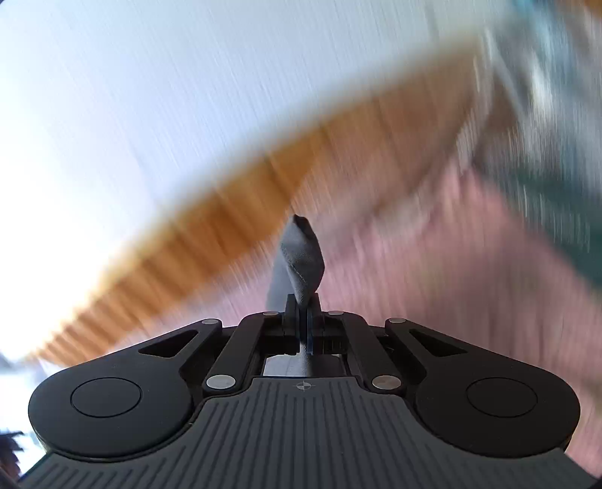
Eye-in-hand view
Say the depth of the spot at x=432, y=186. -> about 379 millimeters
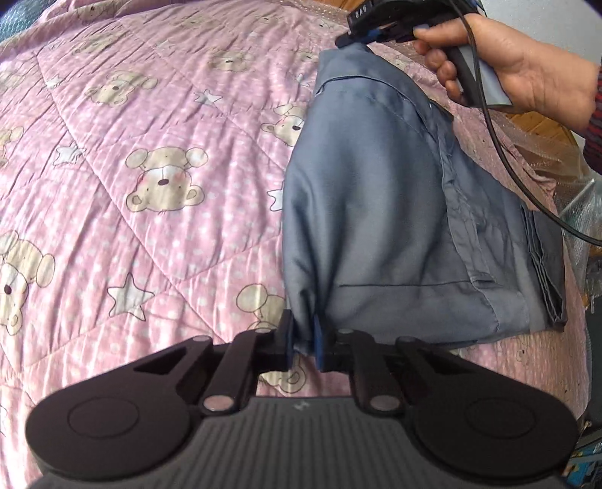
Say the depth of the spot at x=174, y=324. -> about 148 millimeters
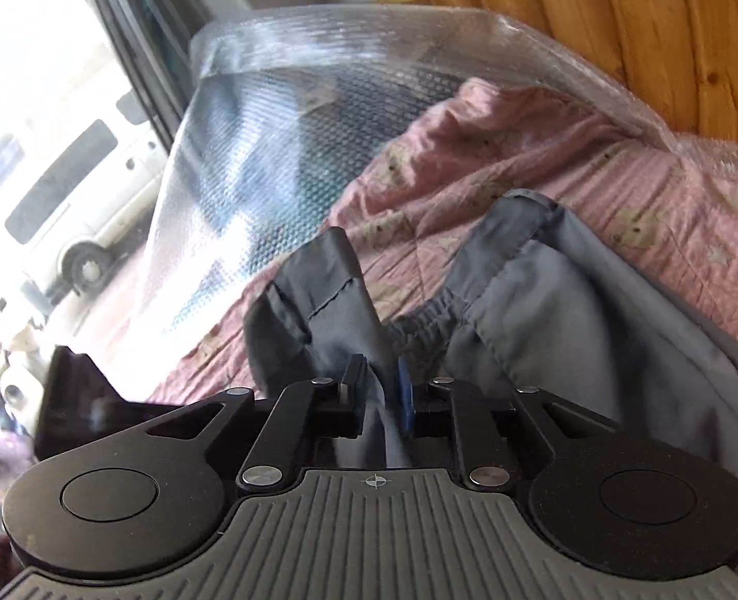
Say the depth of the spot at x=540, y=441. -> about 68 millimeters
